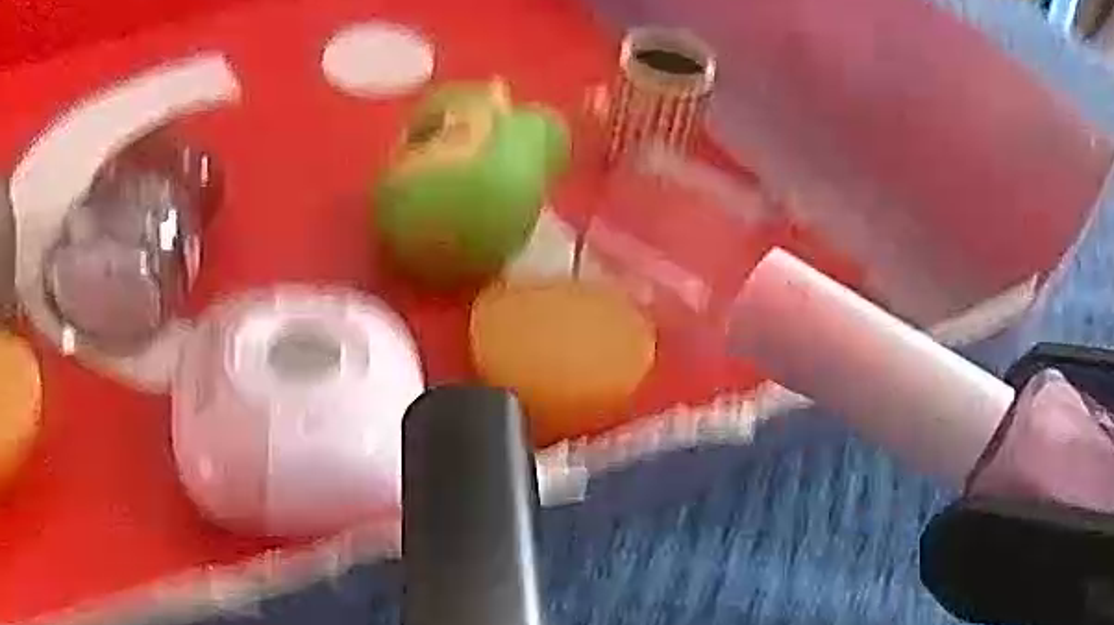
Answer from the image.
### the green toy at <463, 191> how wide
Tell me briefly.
Best guess: 3.5 centimetres.

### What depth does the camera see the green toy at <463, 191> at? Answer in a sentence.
The green toy at <463, 191> sits about 24.3 centimetres away.

